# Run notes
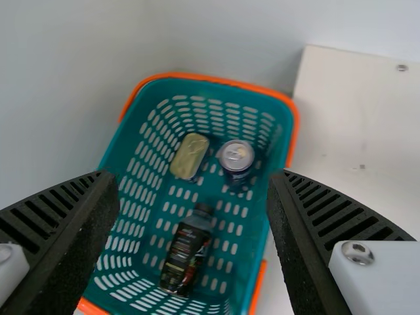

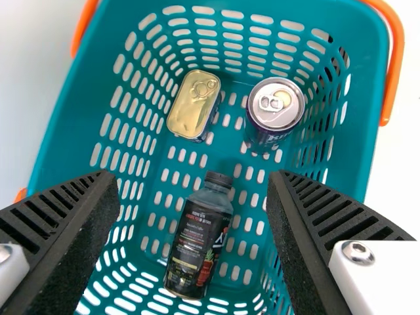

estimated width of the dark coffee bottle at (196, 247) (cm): 6
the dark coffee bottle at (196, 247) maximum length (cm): 16
